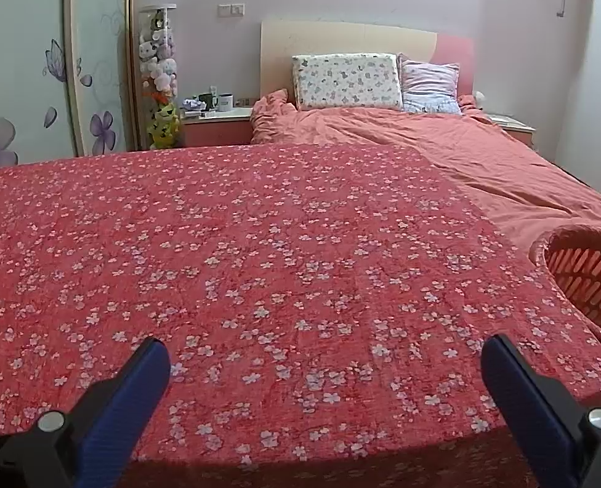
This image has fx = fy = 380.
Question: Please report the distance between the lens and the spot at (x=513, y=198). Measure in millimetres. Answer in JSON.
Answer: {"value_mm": 1116}

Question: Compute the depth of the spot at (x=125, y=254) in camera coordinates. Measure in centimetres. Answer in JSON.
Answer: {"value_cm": 36}

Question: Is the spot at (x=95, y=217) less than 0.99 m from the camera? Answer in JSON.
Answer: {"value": true}

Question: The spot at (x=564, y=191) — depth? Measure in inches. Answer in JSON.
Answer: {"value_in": 46}

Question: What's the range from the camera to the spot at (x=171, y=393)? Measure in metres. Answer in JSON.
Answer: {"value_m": 0.22}

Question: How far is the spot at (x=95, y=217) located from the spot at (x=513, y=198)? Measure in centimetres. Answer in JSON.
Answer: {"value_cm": 119}

